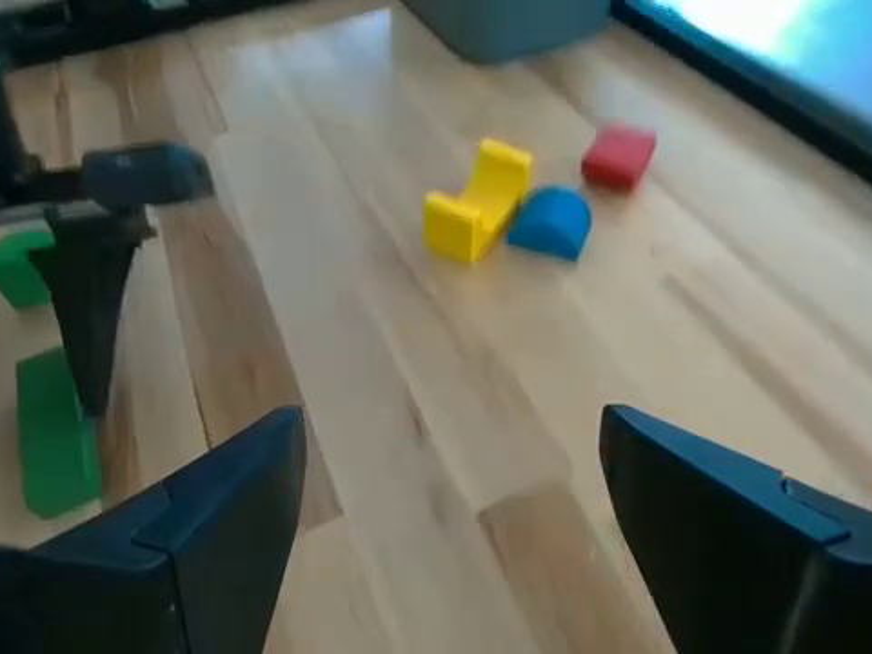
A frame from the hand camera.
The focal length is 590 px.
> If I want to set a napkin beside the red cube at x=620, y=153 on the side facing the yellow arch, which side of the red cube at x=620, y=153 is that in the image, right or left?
Left
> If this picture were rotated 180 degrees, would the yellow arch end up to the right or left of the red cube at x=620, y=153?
Right
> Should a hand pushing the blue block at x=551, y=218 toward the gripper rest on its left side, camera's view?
No
